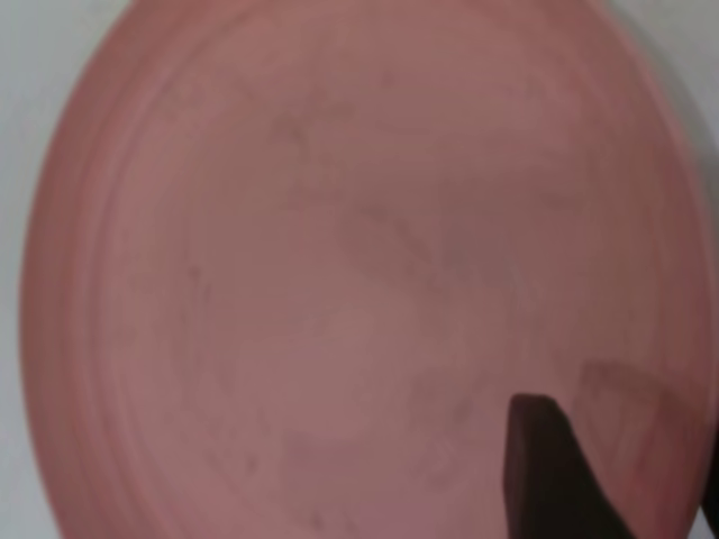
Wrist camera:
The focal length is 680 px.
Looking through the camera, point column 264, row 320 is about 18 cm away.
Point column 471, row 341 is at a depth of 15 cm.
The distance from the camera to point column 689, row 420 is 13 cm.
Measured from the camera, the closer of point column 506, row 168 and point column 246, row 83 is point column 506, row 168.
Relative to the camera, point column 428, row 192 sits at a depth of 16 cm.
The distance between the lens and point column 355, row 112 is 17 cm.
